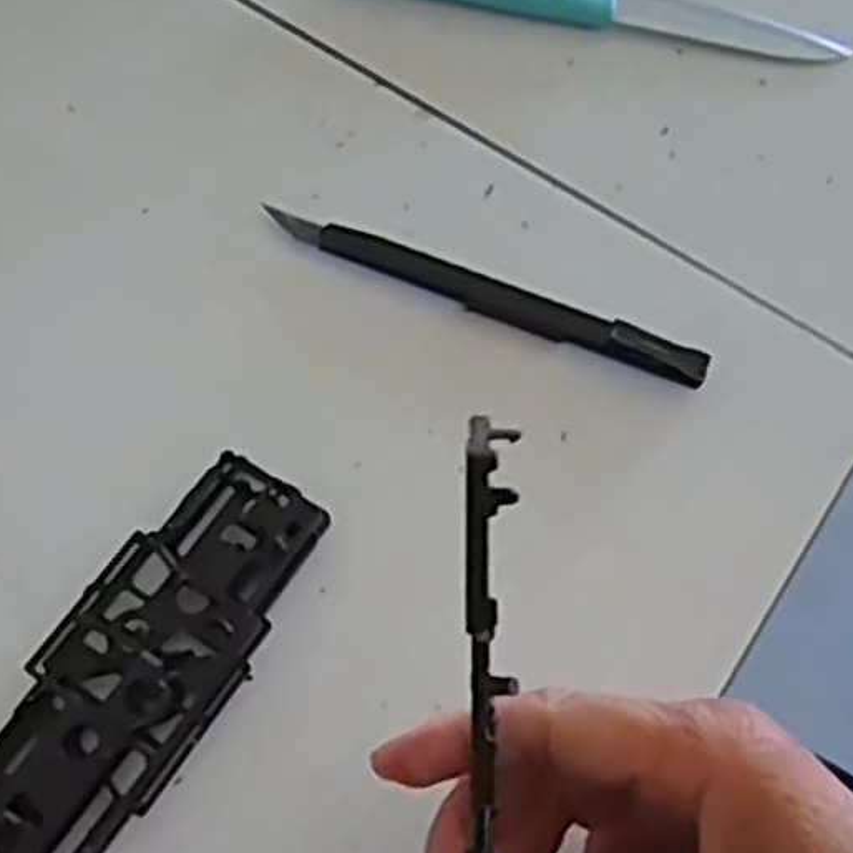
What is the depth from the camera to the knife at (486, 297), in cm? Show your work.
Opposite edges: (277, 222), (707, 372)
Actual size across the view ≈ 14.2 cm
Size in the image = √((707 - 277)² + (372 - 222)²) = 455 px
Focal length ≈ 1190 px
Depth = focal length × actual size / size in the image = 1190 × 14.2 / 455 = 37.1 cm
